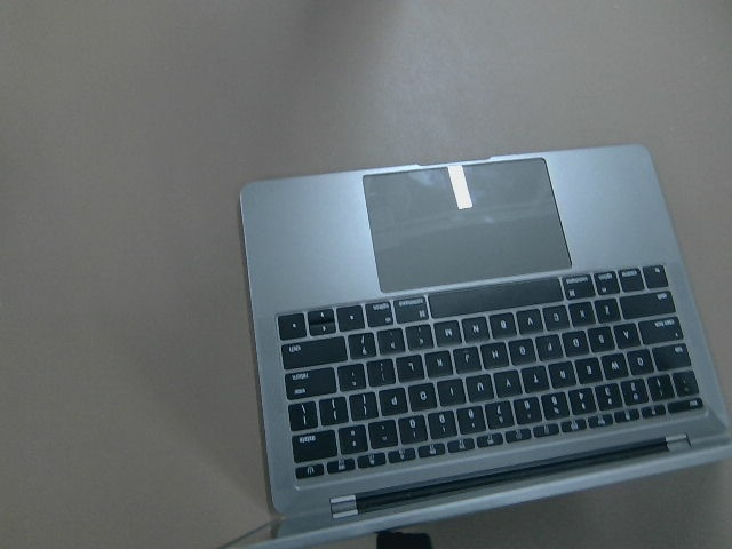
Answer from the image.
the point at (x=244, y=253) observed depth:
359 mm
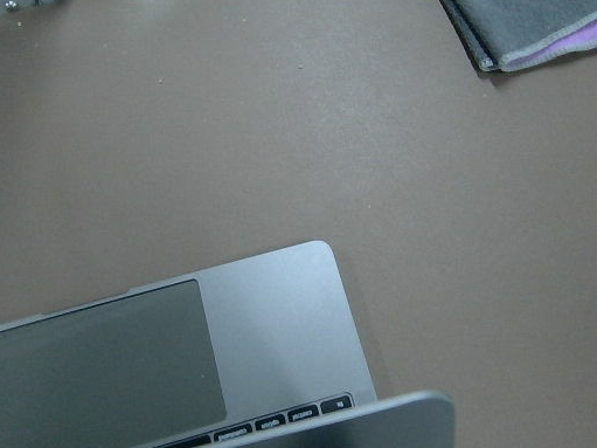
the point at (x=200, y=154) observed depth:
366 mm
